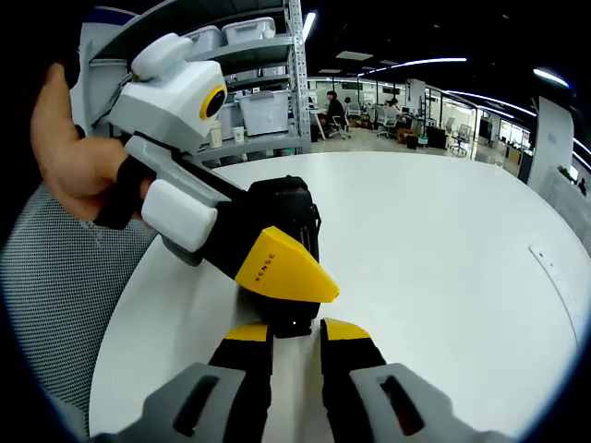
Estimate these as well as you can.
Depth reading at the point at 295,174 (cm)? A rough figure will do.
Approximately 36 cm.

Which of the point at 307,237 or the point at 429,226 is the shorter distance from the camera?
Looks like the point at 307,237.

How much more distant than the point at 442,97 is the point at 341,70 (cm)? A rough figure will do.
That's about 97 cm.

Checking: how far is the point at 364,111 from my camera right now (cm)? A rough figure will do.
I'd say 489 cm.

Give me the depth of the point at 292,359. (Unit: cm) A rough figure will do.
Around 11 cm.

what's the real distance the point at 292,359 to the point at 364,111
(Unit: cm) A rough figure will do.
~630 cm

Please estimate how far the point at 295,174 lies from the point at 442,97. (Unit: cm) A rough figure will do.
645 cm or so.

